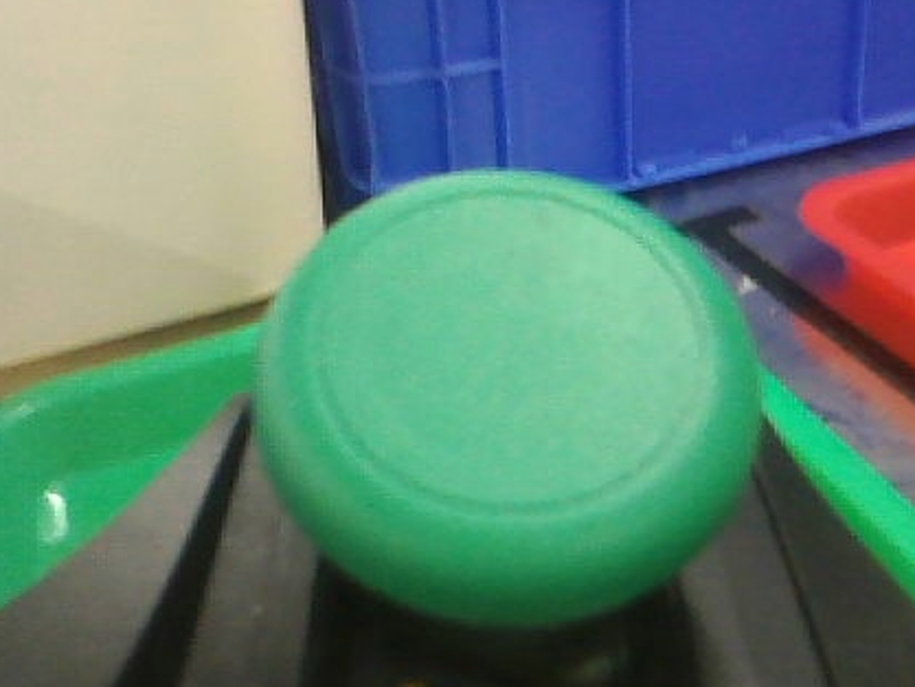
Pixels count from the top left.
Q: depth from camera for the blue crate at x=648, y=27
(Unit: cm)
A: 53.0
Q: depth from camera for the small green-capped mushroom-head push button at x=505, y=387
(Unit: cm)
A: 7.6
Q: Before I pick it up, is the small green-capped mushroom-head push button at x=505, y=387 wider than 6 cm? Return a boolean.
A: False
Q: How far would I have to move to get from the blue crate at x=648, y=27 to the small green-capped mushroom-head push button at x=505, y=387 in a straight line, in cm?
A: 46.9
